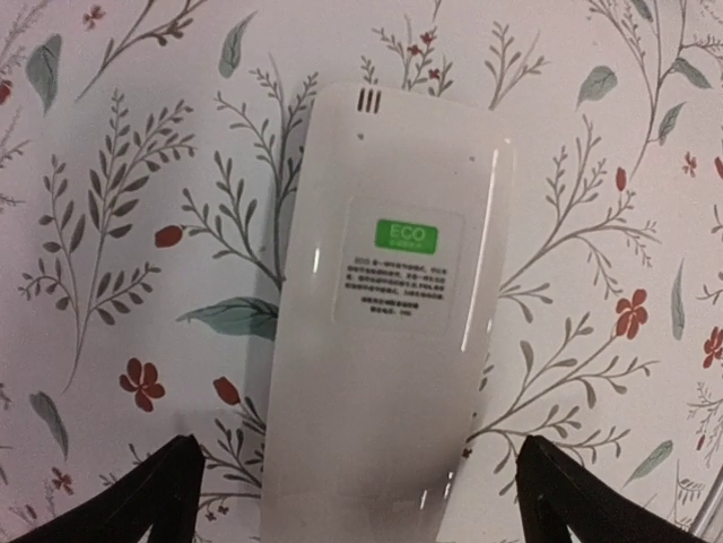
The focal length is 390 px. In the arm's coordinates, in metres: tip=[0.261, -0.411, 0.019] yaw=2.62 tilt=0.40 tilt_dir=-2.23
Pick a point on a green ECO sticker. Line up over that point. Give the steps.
Green ECO sticker: pixel (395, 234)
Going straight down, the gripper lands at: (359, 463)
Error right in the picture ≈ 0.008 m
Error up in the picture ≈ 0.060 m
Picture right, in the arm's axes = (cos(yaw), sin(yaw)) = (cos(2.62), sin(2.62)) = (-0.867, 0.498)
Picture up, in the arm's axes = (-sin(yaw), cos(yaw)) = (-0.498, -0.867)
Move = error right × picture right + error up × picture up = 0.008 × (-0.867, 0.498) + 0.060 × (-0.498, -0.867) = (-0.037, -0.048) m
New position = tip + move = (0.261, -0.411) + (-0.037, -0.048) = (0.224, -0.459) m
Length of the move = √((-0.037)² + (-0.048)²) = 0.061 m
Lined up already (within 0.02 m)? 0.061 ≥ 0.02, so no
